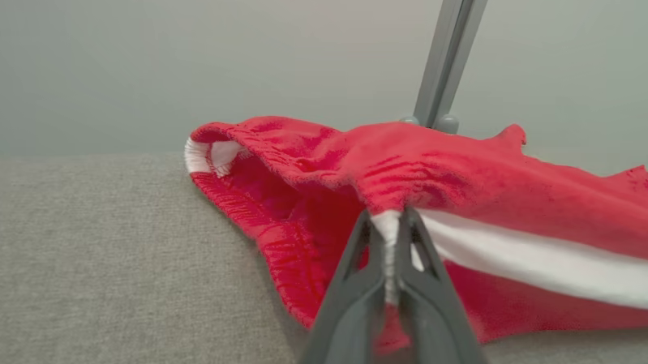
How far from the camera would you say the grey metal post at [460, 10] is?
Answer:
The camera is separated from the grey metal post at [460, 10] by 51.7 centimetres.
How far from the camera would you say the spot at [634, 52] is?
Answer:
The camera is separated from the spot at [634, 52] by 58.9 centimetres.
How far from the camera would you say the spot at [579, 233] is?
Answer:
The camera is separated from the spot at [579, 233] by 13.9 centimetres.
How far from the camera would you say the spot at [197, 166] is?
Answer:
The camera is separated from the spot at [197, 166] by 22.7 centimetres.
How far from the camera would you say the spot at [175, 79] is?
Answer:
The camera is separated from the spot at [175, 79] by 51.6 centimetres.
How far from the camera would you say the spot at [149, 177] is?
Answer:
The camera is separated from the spot at [149, 177] by 23.8 centimetres.
